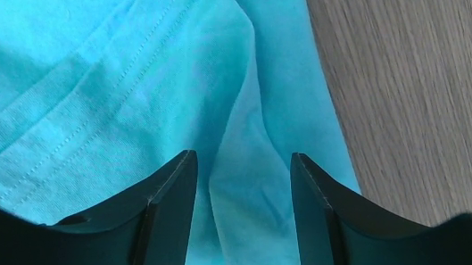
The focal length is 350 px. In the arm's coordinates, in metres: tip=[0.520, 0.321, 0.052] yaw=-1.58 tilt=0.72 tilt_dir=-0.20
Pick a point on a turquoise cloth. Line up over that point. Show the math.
Turquoise cloth: at (135, 35)
Going straight down, the gripper lands at: (239, 157)
Error right in the picture ~ -0.043 m
Error up in the picture ~ 0.054 m
Picture right, in the arm's axes = (cos(yaw), sin(yaw)) = (cos(-1.58), sin(-1.58)) = (-0.009, -1.000)
Picture up, in the arm's axes = (-sin(yaw), cos(yaw)) = (1.000, -0.009)
Move = error right * picture right + error up * picture up = -0.043 * (-0.009, -1.000) + 0.054 * (1.000, -0.009) = (0.054, 0.043) m
New position = tip + move = (0.520, 0.321) + (0.054, 0.043) = (0.574, 0.364) m
Distance to move = sqrt(0.054**2 + 0.043**2) = 0.069 m
Already lined up (within 0.02 m)? 0.069 >= 0.02, so no
